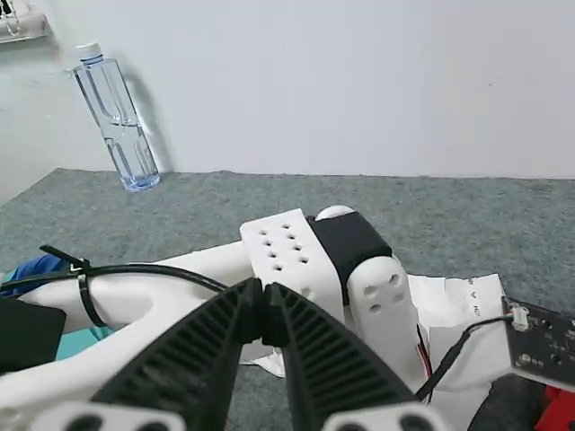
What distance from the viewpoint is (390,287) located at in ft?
0.506

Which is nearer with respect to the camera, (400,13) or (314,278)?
(314,278)

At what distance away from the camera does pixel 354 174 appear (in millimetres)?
630

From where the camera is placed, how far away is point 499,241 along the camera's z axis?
0.451m

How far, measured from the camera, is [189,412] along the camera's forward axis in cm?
7.6

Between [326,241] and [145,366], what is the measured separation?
9.4cm

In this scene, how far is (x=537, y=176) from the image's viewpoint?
21.87 inches

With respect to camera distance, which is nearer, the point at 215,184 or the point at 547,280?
the point at 547,280

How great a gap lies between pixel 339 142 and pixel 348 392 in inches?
21.72

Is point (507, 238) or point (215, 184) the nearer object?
point (507, 238)

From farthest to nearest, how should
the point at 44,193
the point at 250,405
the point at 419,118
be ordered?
the point at 44,193 > the point at 419,118 > the point at 250,405

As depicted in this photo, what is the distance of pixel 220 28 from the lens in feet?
1.859

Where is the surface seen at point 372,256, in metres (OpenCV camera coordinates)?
(0.030, 0.016, 0.159)

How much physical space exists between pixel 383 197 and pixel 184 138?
35.4 centimetres

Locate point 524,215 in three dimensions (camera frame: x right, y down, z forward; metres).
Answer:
(0.270, 0.000, 0.481)

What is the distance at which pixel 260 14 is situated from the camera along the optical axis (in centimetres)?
54.1

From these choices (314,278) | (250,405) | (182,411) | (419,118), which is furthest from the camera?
(419,118)

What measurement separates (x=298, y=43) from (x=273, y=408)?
1.465 feet

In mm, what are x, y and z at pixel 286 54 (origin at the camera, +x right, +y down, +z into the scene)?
(-14, -223, 560)

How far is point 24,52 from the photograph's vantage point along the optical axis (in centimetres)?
68.5

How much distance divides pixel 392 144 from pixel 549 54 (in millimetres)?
213

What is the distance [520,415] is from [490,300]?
99 millimetres

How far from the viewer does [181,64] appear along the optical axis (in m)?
0.615
